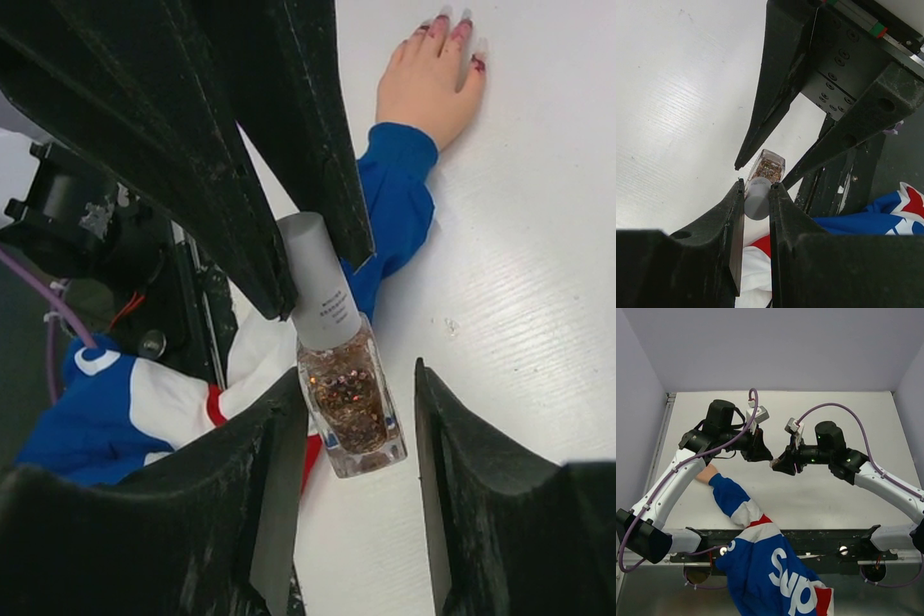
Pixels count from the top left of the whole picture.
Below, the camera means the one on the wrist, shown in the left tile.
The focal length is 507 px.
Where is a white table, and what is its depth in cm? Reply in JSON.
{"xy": [611, 192], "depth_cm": 37.8}
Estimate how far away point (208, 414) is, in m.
0.350
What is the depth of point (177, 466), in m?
0.079
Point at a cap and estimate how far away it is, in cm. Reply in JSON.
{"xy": [313, 276], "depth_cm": 11.0}
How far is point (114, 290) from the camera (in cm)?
47.0
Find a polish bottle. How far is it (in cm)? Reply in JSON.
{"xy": [347, 398], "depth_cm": 12.2}
